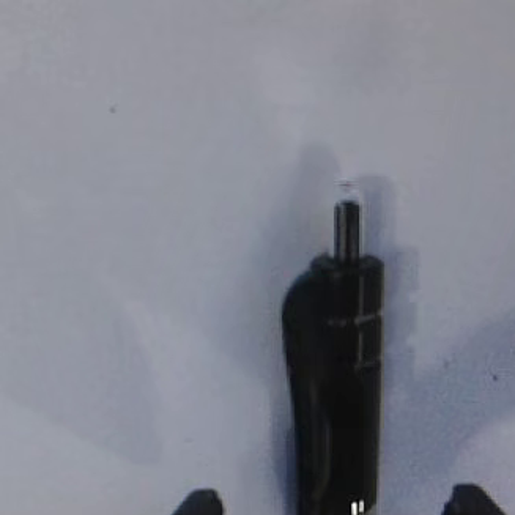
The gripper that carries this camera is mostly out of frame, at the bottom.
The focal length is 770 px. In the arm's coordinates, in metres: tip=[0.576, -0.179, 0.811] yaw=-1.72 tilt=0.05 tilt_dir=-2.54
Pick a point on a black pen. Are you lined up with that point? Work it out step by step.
Black pen: at (342, 380)
Spot straight below the gripper: (327, 482)
Error right in the image ≈ 0.002 m
Error up in the image ≈ 0.019 m
Image right, in the arm's axes = (cos(yaw), sin(yaw)) = (cos(-1.72), sin(-1.72)) = (-0.149, -0.989)
Image up, in the arm's axes = (-sin(yaw), cos(yaw)) = (0.989, -0.149)
Move = error right * image right + error up * image up = 0.002 * (-0.149, -0.989) + 0.019 * (0.989, -0.149) = (0.018, -0.005) m
Goal = tip + move = (0.576, -0.179) + (0.018, -0.005) = (0.594, -0.184) m
Distance to move = sqrt(0.018^2 + (-0.005)^2) = 0.019 m
Lined up (within 0.02 m)? 0.019 < 0.02, so yes
